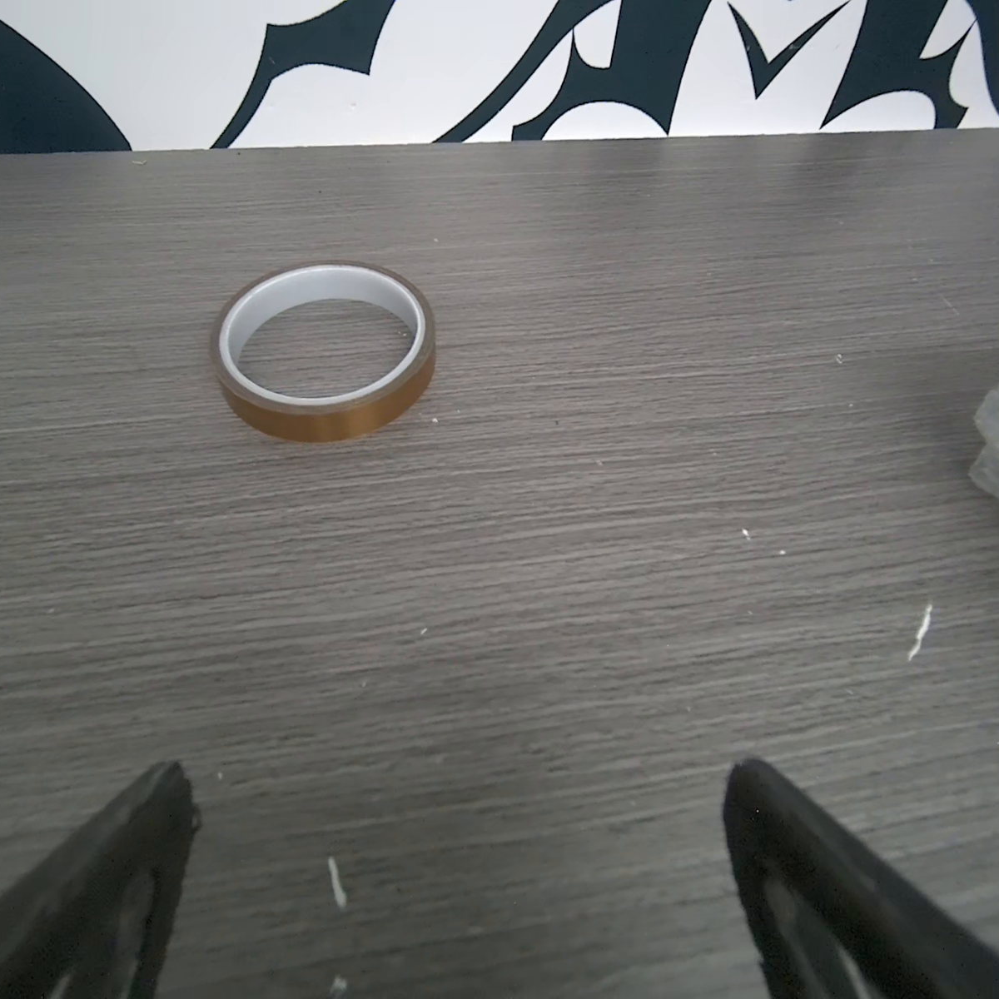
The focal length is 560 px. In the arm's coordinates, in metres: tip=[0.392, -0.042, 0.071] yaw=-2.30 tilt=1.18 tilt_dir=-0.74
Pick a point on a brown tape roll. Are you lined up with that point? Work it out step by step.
Brown tape roll: at (326, 350)
Going straight down, the gripper lands at: (444, 858)
Error right in the picture ≈ -0.053 m
Error up in the picture ≈ 0.179 m
Picture right, in the arm's axes = (cos(yaw), sin(yaw)) = (cos(-2.30), sin(-2.30)) = (-0.666, -0.746)
Picture up, in the arm's axes = (-sin(yaw), cos(yaw)) = (0.746, -0.666)
Move = error right × picture right + error up × picture up = -0.053 × (-0.666, -0.746) + 0.179 × (0.746, -0.666) = (0.169, -0.080) m
Goal = tip + move = (0.392, -0.042) + (0.169, -0.080) = (0.561, -0.122) m
Length of the move = √(0.169² + (-0.080)²) = 0.187 m
Lined up (within 0.02 m)? 0.187 ≥ 0.02, so no
